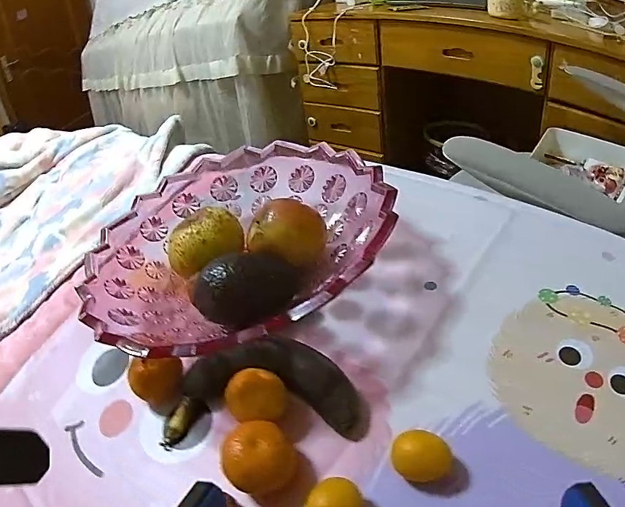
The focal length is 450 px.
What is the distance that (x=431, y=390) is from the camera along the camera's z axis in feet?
0.932

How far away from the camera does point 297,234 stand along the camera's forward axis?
36.1 cm

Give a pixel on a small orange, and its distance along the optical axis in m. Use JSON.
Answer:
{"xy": [335, 505], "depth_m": 0.210}

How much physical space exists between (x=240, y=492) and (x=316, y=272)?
0.187 metres

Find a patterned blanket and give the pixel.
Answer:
(6,225)

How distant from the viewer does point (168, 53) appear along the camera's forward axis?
167.3 centimetres

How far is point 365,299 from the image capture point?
36.4 cm

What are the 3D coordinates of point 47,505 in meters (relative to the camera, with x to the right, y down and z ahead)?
(-0.221, 0.176, 0.266)

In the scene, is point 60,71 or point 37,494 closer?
point 37,494

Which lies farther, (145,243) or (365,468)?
(145,243)

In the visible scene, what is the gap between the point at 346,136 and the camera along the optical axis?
1.513 meters

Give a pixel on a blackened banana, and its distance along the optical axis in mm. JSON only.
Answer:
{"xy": [312, 382], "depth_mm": 281}

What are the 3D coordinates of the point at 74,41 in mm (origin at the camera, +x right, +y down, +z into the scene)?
(-1855, -1715, 2801)

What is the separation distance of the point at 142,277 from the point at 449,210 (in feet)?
1.007

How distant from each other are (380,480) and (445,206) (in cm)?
29.7

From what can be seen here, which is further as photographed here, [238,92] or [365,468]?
[238,92]

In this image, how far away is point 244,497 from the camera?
9.81 inches

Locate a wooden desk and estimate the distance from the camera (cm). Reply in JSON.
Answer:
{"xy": [465, 50], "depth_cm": 106.0}

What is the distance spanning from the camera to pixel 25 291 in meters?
0.728

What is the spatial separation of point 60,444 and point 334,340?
25.1 centimetres

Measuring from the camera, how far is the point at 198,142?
1848 millimetres

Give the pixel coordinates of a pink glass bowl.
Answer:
(130, 320)
